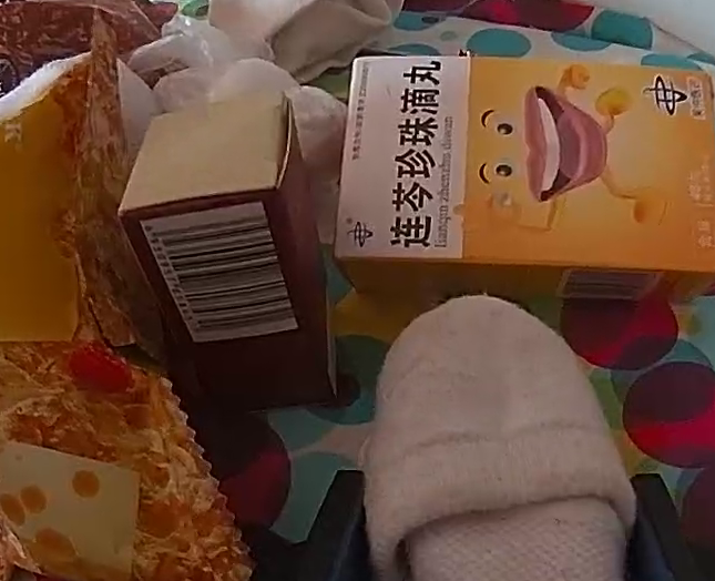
Question: What's the camera depth reading for the spot at 647,128 (centimetres)?
Answer: about 14 centimetres

Question: what depth is the spot at 424,469 at
Measure in centimetres.
Answer: about 10 centimetres

Question: i need the depth for the spot at 533,368
Measure in centimetres.
Answer: about 11 centimetres

Question: How far is the spot at 242,87 from me, looking through this camera (centimetres)?
Answer: about 18 centimetres

Question: Where along the depth axis is the spot at 134,418, counting from the camera (centimetres)?
Answer: about 11 centimetres

Question: Is it the case that the spot at 355,452 is closer to the camera than the spot at 37,216? Write 1 for yes and 0 for no.
Answer: 0

